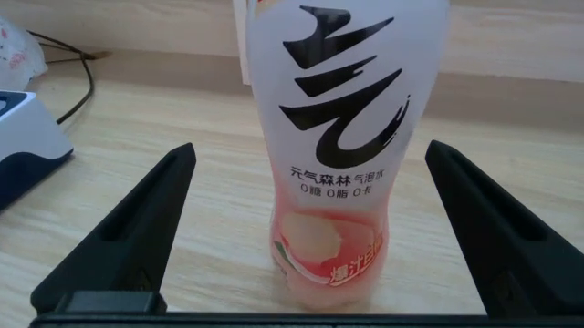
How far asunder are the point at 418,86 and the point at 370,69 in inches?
0.69

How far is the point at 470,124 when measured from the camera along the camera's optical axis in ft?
1.045

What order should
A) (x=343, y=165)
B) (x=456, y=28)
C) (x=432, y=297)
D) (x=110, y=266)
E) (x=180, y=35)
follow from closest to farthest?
1. (x=110, y=266)
2. (x=343, y=165)
3. (x=432, y=297)
4. (x=456, y=28)
5. (x=180, y=35)

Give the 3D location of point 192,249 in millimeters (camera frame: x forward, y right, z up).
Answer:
(212, -70, -60)

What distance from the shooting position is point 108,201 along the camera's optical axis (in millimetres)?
251

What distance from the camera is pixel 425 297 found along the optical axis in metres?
0.179

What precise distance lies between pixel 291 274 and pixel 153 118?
0.285 m

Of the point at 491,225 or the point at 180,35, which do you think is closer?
the point at 491,225

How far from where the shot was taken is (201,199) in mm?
248

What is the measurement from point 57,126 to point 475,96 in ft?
1.510

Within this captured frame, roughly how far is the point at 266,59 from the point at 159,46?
0.540 meters

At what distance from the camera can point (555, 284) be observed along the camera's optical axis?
0.213 feet

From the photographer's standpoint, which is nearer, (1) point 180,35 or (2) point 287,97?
(2) point 287,97

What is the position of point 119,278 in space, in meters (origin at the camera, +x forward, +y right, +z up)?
(0.066, -0.038, -0.026)

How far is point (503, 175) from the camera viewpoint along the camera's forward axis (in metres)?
0.259

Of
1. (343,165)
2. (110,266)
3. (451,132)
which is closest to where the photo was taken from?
(110,266)

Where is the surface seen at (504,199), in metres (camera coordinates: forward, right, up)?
(0.088, 0.063, -0.010)

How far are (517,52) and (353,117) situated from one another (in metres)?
0.415

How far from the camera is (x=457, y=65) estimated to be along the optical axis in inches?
15.92

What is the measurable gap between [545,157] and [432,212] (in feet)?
0.467

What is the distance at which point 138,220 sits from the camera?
0.083 m

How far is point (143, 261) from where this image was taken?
7.8 centimetres
